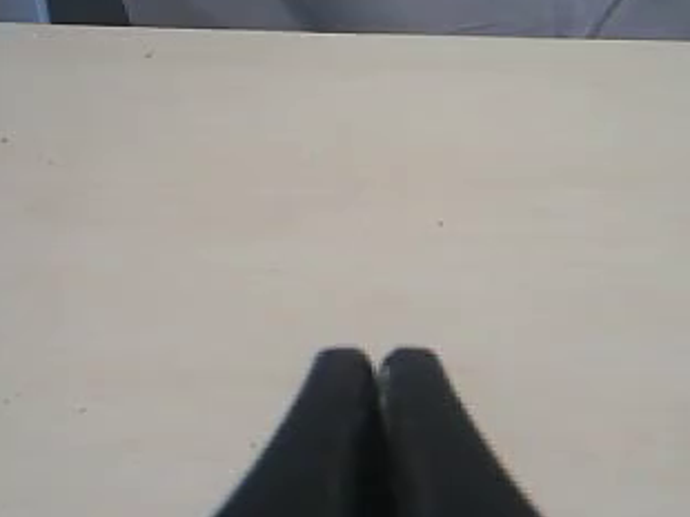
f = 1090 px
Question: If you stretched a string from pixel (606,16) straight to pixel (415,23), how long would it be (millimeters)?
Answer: 153

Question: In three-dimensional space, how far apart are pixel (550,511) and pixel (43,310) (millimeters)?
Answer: 221

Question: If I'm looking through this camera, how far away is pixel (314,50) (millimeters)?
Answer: 680

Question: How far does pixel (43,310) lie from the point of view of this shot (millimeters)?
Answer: 462

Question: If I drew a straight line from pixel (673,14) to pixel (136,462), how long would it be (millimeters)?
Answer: 597

